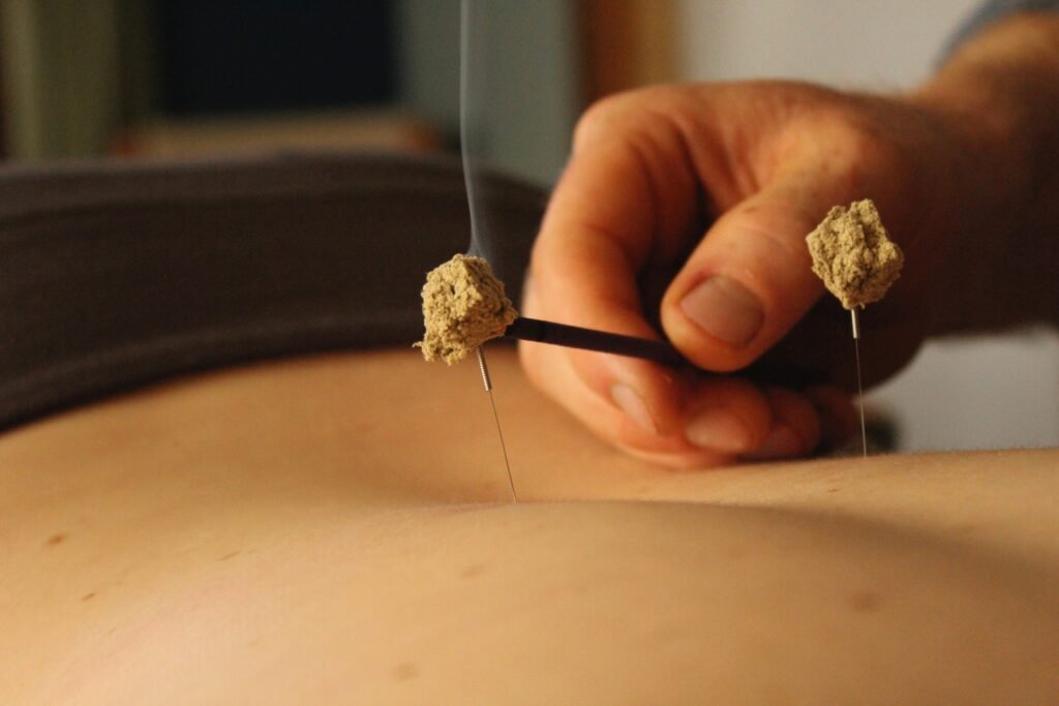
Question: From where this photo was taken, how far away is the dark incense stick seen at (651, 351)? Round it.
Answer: About 31 centimetres from the camera.

